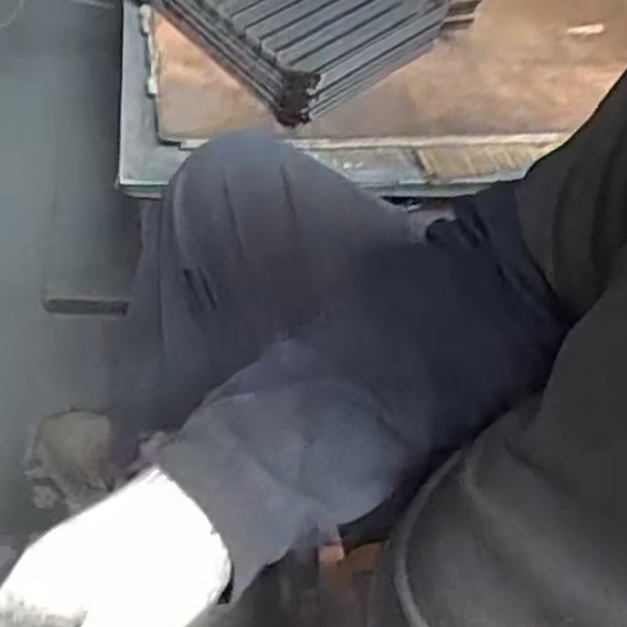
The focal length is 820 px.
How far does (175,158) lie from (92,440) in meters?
0.372

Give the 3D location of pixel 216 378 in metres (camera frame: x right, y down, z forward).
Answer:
(-0.085, 0.056, 0.704)

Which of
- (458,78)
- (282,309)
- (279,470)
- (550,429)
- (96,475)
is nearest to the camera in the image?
(550,429)

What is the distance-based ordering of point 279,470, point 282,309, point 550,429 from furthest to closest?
point 282,309
point 279,470
point 550,429

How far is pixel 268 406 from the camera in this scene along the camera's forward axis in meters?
0.405

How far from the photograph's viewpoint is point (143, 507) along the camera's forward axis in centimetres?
37.2

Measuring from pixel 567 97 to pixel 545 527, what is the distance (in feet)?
1.946

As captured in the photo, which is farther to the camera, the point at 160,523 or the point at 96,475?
the point at 96,475

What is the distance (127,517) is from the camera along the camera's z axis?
36.9 centimetres

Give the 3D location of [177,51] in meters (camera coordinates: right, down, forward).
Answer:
(-0.133, -0.253, 0.772)

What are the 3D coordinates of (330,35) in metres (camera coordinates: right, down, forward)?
(0.014, -0.260, 0.763)

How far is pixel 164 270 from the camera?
701 millimetres

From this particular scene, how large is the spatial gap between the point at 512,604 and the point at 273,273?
309mm

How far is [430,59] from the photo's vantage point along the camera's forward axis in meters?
0.824

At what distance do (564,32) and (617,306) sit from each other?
64.5 centimetres

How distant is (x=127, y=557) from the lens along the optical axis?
36.2cm

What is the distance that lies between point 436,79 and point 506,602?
0.584 meters

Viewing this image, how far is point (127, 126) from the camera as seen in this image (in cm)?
73.6

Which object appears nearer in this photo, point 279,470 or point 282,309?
point 279,470

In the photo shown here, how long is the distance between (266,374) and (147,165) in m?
0.358

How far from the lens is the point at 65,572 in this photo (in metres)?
0.358

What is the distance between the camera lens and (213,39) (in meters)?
0.760
